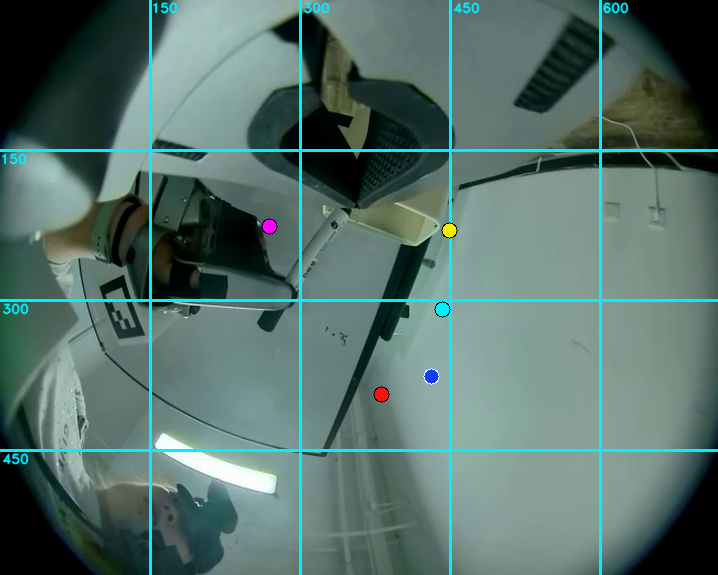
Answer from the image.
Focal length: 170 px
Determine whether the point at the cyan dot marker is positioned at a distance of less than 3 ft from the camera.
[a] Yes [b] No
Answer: b
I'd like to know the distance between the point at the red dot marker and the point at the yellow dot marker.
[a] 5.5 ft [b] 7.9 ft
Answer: b
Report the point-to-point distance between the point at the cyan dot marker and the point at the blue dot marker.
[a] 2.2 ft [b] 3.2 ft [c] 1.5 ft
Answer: a
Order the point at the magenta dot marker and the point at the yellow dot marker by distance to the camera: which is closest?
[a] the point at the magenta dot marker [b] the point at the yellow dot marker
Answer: a
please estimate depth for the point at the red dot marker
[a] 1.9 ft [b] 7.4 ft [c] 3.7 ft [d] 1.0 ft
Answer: b
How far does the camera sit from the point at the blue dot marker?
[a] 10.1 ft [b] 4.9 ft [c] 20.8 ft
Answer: b
